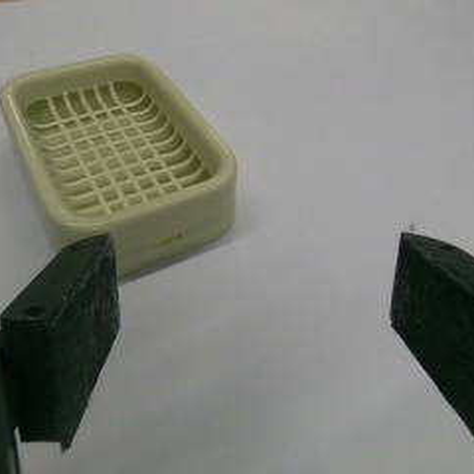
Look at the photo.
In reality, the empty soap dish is 3.3 inches wide.
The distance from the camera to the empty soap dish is 8.3 inches.
